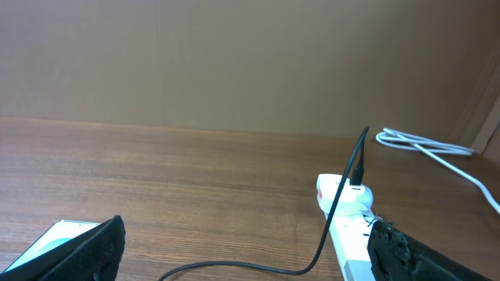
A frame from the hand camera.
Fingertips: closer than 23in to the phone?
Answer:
yes
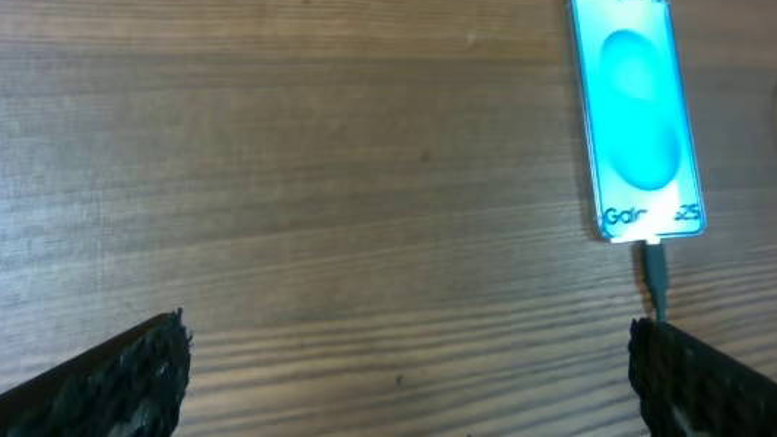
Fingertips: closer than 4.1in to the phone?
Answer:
no
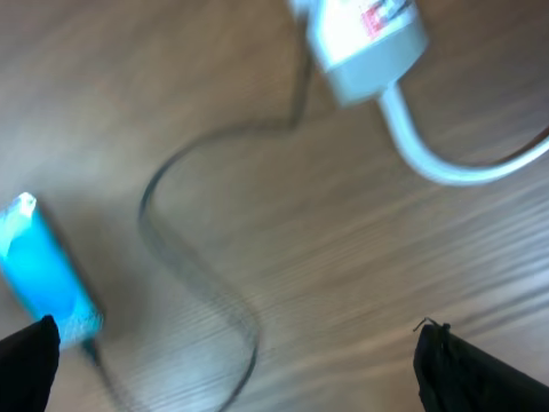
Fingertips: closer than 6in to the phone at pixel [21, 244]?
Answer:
no
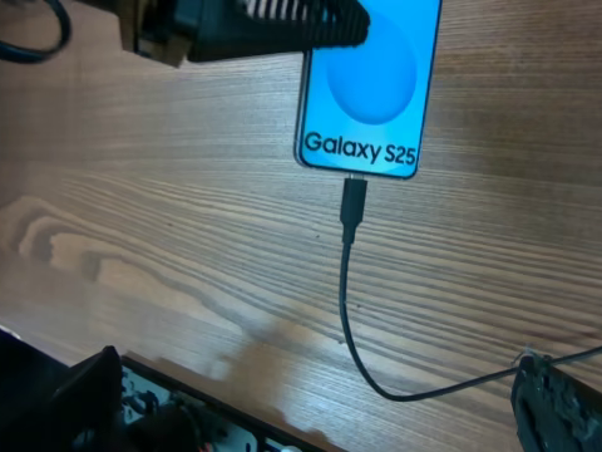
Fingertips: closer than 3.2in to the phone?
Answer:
no
